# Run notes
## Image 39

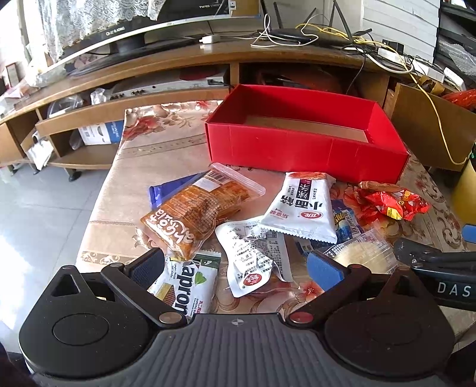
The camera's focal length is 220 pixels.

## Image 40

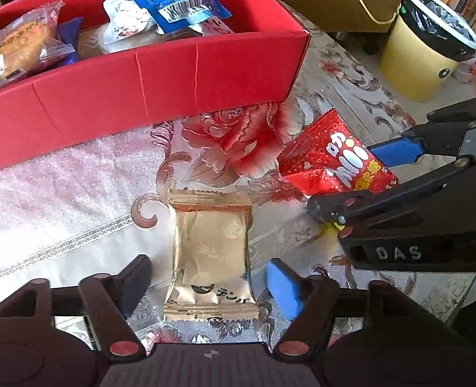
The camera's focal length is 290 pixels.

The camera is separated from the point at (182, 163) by 18.9 centimeters.
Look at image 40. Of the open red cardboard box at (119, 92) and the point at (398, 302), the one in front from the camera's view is the point at (398, 302).
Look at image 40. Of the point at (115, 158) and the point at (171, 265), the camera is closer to the point at (171, 265).
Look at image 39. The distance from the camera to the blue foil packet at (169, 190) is 27.5 centimeters.
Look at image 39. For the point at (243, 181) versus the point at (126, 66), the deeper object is the point at (126, 66).
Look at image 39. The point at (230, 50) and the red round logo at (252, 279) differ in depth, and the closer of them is the red round logo at (252, 279).
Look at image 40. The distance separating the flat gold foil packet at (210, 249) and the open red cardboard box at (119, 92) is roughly 10.9 centimeters.
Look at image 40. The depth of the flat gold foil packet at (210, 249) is 15.2 centimeters.
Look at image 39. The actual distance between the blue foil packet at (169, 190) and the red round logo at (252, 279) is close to 16.1 centimeters.
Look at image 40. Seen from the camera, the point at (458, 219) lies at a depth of 7.3 centimeters.
